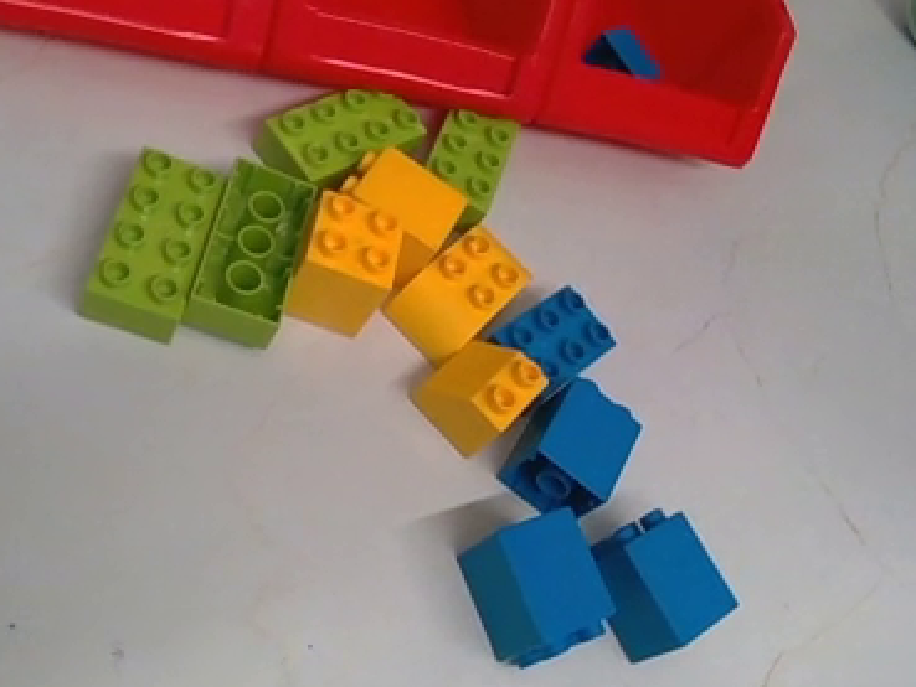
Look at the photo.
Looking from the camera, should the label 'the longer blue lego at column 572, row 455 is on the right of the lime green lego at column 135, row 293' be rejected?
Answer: no
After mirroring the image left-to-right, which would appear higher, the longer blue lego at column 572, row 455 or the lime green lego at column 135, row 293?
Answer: the lime green lego
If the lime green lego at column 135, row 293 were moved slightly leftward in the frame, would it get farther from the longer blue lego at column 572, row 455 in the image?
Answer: yes
